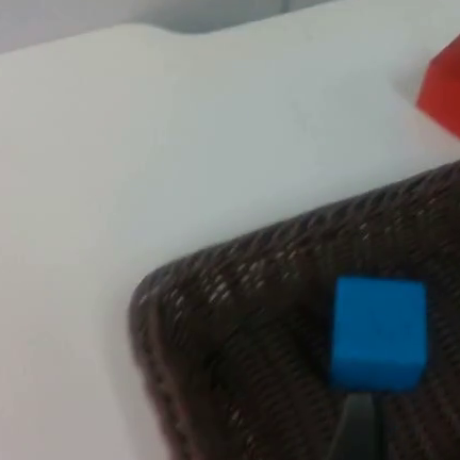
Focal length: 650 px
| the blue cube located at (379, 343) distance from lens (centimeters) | 34 |
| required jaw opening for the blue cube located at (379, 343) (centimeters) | 5 |
